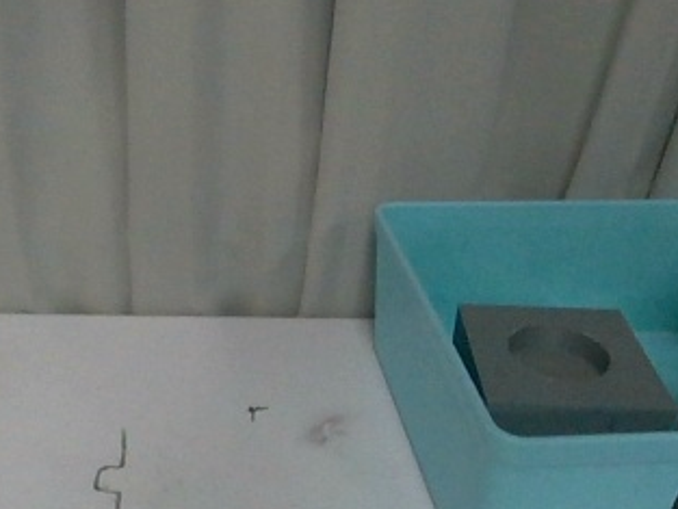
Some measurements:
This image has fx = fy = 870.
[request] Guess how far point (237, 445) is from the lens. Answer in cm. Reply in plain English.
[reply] The camera sees point (237, 445) at a depth of 48.9cm.
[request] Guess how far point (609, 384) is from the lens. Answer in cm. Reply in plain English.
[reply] The camera sees point (609, 384) at a depth of 43.0cm.
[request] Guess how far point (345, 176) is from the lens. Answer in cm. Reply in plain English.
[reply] The camera sees point (345, 176) at a depth of 55.1cm.
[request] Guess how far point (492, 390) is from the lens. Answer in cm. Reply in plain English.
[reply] The camera sees point (492, 390) at a depth of 42.1cm.
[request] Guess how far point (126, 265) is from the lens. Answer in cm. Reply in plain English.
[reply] The camera sees point (126, 265) at a depth of 57.9cm.
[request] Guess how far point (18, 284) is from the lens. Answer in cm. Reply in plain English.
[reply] The camera sees point (18, 284) at a depth of 57.5cm.
